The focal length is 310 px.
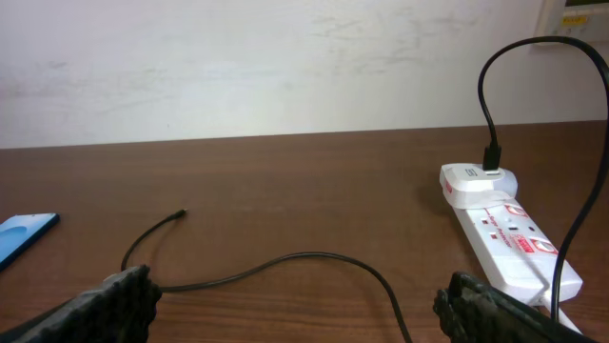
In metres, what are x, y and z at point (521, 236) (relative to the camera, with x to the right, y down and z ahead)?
(0.210, 0.063, 0.292)

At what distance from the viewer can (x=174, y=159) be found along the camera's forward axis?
0.579m

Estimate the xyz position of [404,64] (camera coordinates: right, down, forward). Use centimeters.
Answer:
(18.5, -19.1, 55.2)

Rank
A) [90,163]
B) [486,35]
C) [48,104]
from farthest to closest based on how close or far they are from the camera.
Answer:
[48,104], [90,163], [486,35]

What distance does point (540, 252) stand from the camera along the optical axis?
0.272 m

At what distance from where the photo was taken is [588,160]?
45.0 centimetres

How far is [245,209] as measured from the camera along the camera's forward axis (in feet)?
1.380

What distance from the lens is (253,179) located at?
48.9 cm

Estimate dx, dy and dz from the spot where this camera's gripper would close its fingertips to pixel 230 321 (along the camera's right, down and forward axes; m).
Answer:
(-0.063, 0.099, 0.179)

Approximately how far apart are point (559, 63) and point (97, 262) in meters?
0.765

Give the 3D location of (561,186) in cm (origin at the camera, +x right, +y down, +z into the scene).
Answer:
(34.0, 2.0, 40.0)

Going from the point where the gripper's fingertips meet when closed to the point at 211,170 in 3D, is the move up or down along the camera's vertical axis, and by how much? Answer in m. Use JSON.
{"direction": "up", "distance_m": 0.036}

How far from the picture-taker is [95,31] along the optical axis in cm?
56.4

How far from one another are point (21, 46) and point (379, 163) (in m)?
0.706

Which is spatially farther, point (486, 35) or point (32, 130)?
point (32, 130)

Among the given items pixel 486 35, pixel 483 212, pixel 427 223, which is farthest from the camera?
pixel 486 35

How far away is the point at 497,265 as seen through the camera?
0.269 metres

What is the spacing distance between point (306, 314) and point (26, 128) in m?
0.767

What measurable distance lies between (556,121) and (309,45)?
1.594 ft

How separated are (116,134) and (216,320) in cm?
55.0

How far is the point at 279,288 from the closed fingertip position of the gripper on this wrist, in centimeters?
22.2

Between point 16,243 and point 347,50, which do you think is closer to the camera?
point 16,243

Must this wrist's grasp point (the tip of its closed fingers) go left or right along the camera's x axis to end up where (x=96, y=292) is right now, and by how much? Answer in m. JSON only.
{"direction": "left", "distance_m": 0.048}

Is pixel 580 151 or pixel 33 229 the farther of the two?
pixel 580 151

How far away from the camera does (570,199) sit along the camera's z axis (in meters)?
0.376

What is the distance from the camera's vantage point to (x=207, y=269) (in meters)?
0.330

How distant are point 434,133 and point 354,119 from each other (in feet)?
0.496
